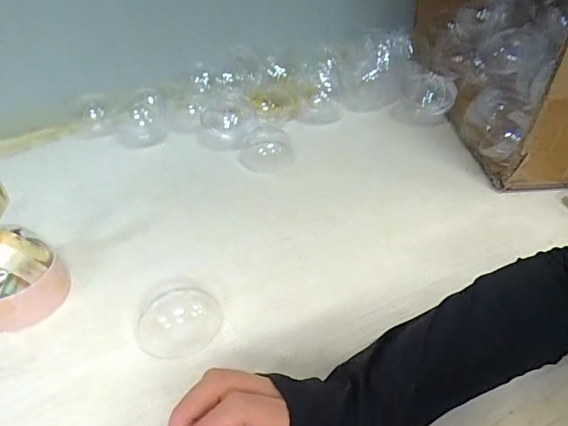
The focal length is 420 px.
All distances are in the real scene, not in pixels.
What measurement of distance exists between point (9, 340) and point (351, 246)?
34.3 centimetres

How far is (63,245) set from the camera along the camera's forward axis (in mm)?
472

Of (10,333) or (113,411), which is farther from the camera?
(10,333)

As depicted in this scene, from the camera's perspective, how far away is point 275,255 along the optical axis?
1.480 ft

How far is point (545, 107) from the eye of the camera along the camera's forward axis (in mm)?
434

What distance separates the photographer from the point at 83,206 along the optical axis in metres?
0.523

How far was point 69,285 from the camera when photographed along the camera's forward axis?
42.0cm

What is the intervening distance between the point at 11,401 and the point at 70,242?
0.185 metres

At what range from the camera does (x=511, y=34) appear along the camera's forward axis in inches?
24.07

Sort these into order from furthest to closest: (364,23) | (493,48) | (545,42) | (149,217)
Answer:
(364,23), (493,48), (545,42), (149,217)

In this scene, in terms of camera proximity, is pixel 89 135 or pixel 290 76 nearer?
pixel 89 135

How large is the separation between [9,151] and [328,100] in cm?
49.6

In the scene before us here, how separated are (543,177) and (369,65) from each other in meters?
0.328

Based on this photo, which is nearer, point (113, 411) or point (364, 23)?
point (113, 411)

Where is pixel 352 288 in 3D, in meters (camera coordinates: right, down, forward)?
(0.068, 0.076, 0.414)

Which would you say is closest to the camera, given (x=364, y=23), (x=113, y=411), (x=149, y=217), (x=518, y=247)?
(x=113, y=411)

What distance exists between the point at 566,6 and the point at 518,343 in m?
0.559

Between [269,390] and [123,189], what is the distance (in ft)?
1.282

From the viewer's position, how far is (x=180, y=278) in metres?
0.430

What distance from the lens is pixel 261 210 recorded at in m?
0.514

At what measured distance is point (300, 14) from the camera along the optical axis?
0.678 m

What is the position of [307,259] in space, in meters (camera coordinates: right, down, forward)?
(0.025, 0.049, 0.447)

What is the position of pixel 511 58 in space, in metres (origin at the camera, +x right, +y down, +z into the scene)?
(0.320, -0.216, 0.596)
